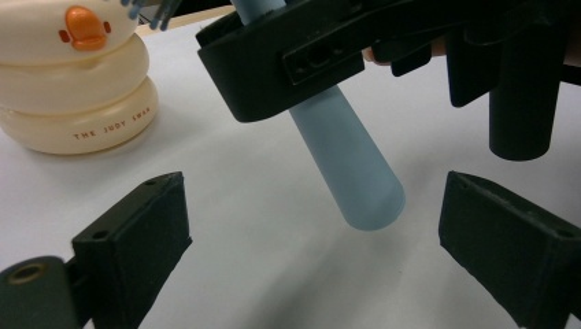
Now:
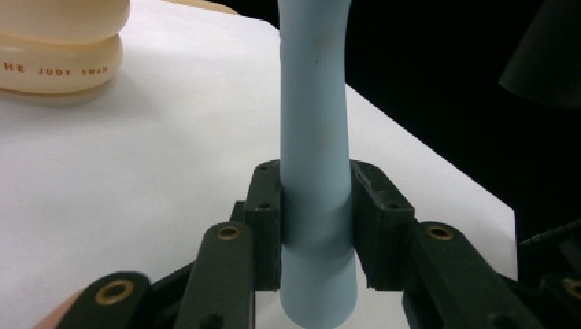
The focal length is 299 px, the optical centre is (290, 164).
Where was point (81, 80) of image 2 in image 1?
[135, 124]
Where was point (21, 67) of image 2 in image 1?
[92, 132]
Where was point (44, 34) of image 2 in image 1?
[97, 101]
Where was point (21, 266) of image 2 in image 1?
hidden
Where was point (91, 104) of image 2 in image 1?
[149, 141]
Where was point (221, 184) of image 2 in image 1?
[272, 170]
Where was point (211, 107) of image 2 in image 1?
hidden
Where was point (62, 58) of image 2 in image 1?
[115, 113]
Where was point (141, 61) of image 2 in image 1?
[175, 89]
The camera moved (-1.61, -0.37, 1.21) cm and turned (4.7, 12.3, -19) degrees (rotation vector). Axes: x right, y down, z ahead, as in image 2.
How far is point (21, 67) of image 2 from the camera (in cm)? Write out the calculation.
Match in image 1: (92, 132)
Lens distortion: small
Corrected for the turn = (92, 132) rotated by (-4.7, -12.3, 19) degrees = (11, 68)
Parallax in x = 11 − 21 = -10 px
Pixels from centre = 11 − 290 = -279 px
Depth = (focal length × move right − pixels from centre × move ahead) ÷ parallax = (299 × (-1.61) − (-279) × 1.21) ÷ (-10) = (-481.39 − (-337.59)) ÷ (-10) = -143.8 ÷ (-10) = 14.4 cm
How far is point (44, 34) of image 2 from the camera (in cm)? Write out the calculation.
Match in image 1: (97, 101)
Lens distortion: small
Corrected for the turn = (97, 101) rotated by (-4.7, -12.3, 19) degrees = (32, 38)
Parallax in x = 32 − 44 = -12 px
Pixels from centre = 32 − 290 = -258 px
Depth = (focal length × move right − pixels from centre × move ahead) ÷ parallax = (299 × (-1.61) − (-258) × 1.21) ÷ (-12) = (-481.39 − (-312.18)) ÷ (-12) = -169.21 ÷ (-12) = 14.1 cm
